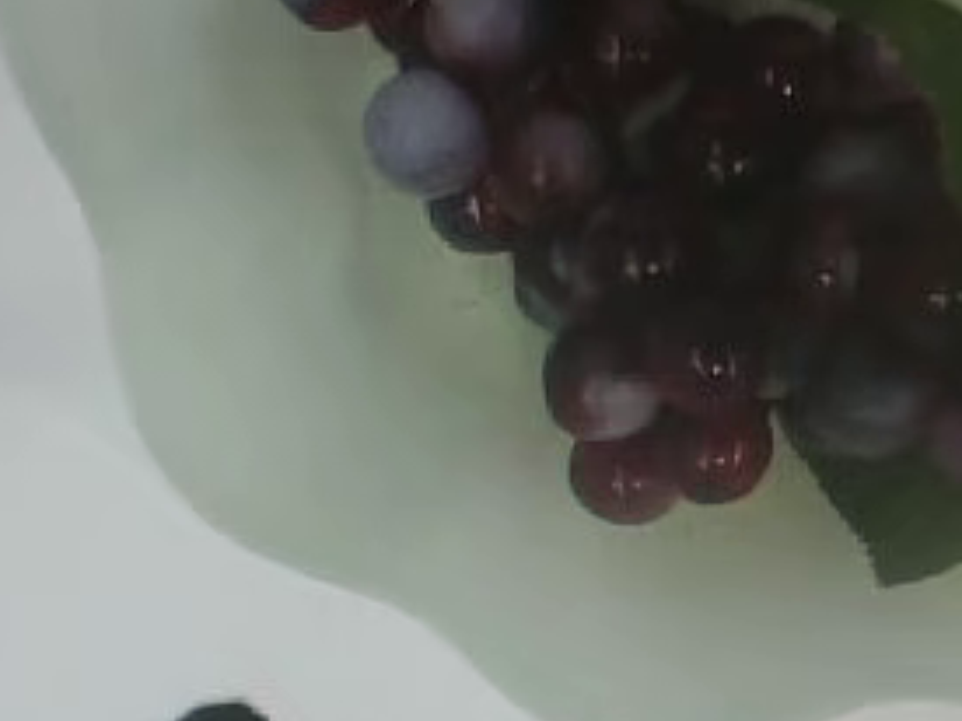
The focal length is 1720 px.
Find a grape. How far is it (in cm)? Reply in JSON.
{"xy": [425, 127], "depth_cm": 24.1}
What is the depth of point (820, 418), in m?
0.247
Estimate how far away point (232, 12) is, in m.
0.269
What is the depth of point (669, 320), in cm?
24.9
